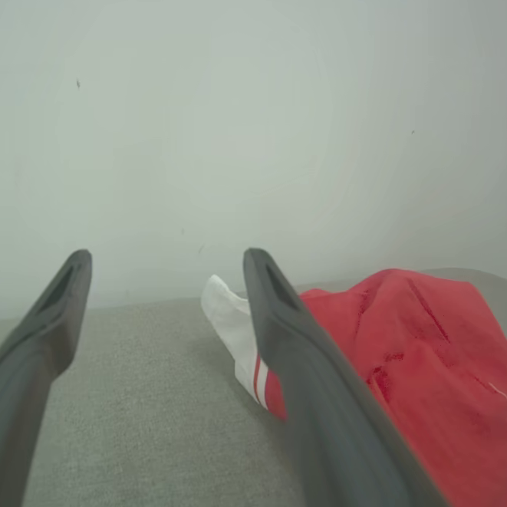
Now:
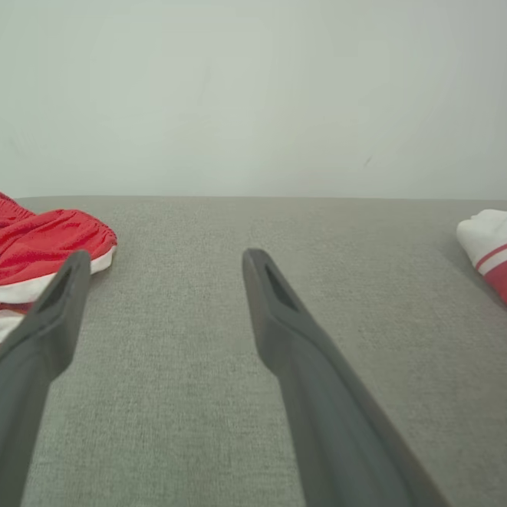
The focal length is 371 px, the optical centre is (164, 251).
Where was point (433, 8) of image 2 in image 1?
[233, 113]
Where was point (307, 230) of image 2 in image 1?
[119, 375]
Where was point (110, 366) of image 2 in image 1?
out of view
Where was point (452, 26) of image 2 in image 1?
[252, 129]
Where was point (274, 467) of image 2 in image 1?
out of view
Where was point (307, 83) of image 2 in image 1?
[125, 182]
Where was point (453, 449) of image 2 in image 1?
out of view
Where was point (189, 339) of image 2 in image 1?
out of view
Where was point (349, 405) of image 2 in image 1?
on the gripper
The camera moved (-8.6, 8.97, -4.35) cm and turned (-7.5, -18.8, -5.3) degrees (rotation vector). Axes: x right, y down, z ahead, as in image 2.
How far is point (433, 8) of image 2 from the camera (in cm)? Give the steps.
In image 1: (233, 113)
Lens distortion: too large to triangulate
Estimated depth ≈ 50.2 cm
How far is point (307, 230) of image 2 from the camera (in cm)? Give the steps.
In image 1: (119, 375)
Lens distortion: small
Corrected for the turn = (119, 375) rotated by (7.5, 18.8, 5.3) degrees = (233, 325)
Disparity in y = 325 − 230 = 95 px
Pixels from centre = 325 − 251 = 74 px
Depth = (focal length × move down − pixels from centre × move ahead) / disparity = (371 × 8.97 − 74 × (-4.35)) / 95 = (3327.87 − (-321.9)) / 95 = 3649.77 / 95 = 38.4 cm
